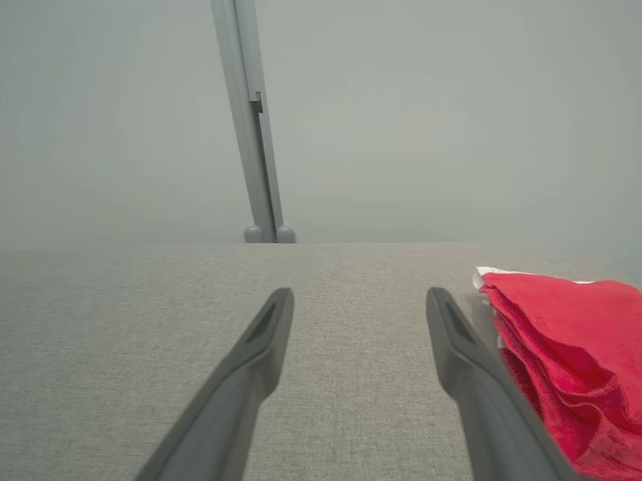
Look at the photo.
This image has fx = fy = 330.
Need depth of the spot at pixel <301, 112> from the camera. About 63.1 centimeters.
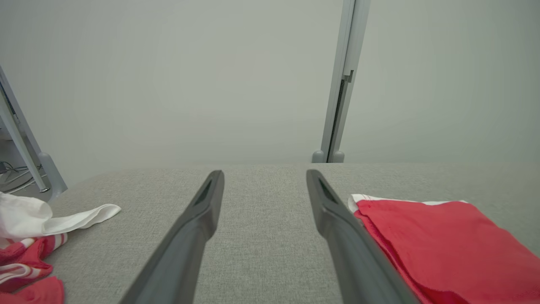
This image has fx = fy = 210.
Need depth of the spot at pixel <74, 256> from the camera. About 21.2 centimeters.
